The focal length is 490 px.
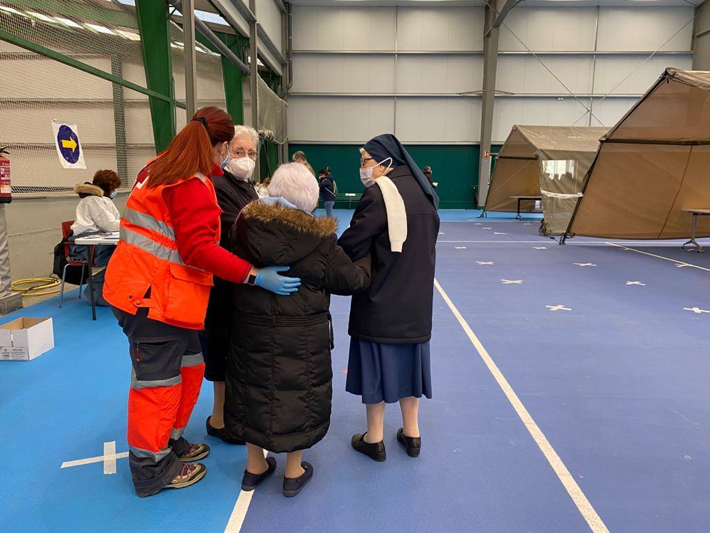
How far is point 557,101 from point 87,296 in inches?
696

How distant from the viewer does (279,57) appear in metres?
16.7

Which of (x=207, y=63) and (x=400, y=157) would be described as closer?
(x=400, y=157)

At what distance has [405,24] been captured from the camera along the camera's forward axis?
17828mm

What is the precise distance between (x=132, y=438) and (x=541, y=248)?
887 cm

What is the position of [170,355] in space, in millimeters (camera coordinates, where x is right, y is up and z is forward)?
(-785, -379, 2084)

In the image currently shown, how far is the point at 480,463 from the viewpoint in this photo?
249 centimetres

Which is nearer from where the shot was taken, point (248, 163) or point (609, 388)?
point (248, 163)

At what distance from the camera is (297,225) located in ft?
6.37

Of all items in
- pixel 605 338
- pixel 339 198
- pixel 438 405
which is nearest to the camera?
pixel 438 405

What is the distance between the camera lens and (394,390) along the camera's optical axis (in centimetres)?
242

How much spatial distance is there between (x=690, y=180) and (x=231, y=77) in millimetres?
10435

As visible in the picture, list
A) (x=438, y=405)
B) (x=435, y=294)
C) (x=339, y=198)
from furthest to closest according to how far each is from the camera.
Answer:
(x=339, y=198), (x=435, y=294), (x=438, y=405)

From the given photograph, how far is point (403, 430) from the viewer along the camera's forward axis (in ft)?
8.60

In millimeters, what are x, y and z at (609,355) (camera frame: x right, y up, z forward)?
(2048, -716, 3941)

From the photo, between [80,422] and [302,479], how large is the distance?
4.86 ft

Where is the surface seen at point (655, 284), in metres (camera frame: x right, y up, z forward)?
(3.96, -0.23, 6.46)

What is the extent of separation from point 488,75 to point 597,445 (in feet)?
56.4

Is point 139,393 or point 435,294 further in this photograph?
point 435,294

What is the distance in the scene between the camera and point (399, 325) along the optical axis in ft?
7.70

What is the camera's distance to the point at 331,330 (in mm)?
2354

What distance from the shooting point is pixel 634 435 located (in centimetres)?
275

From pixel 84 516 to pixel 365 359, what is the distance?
1386 millimetres
